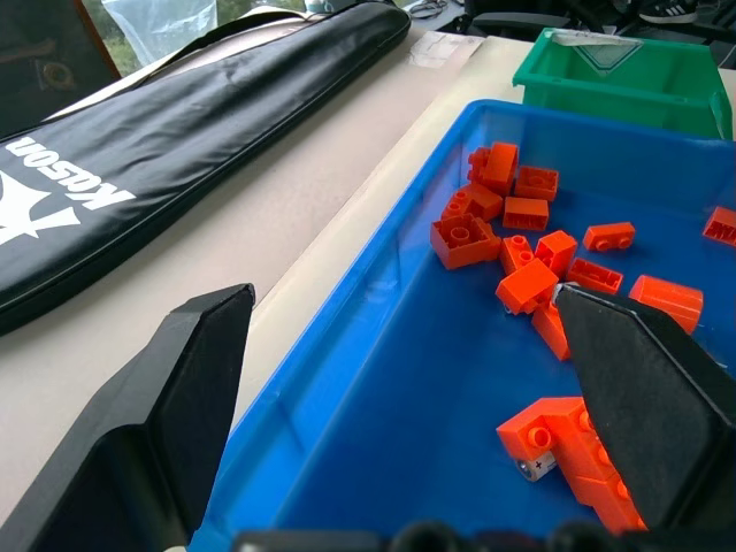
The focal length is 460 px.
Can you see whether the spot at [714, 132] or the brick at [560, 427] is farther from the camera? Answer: the spot at [714, 132]
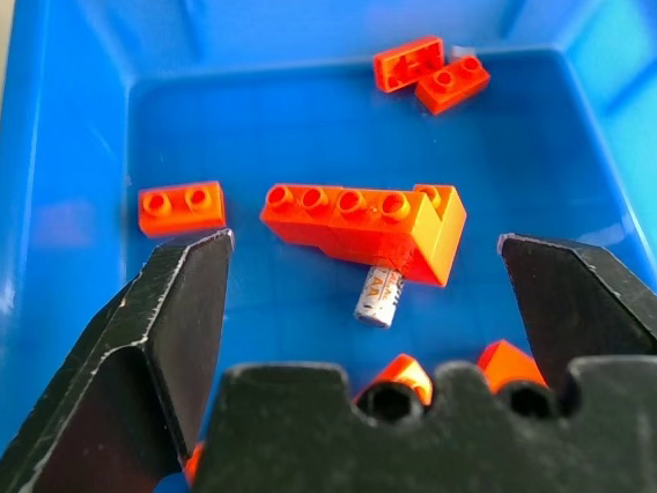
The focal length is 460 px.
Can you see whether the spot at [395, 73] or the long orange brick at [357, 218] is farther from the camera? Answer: the spot at [395, 73]
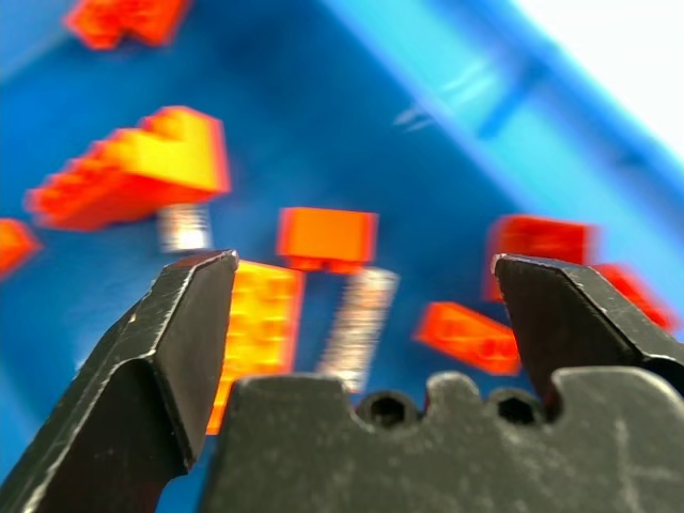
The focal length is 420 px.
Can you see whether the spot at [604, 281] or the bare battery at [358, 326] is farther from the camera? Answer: the bare battery at [358, 326]
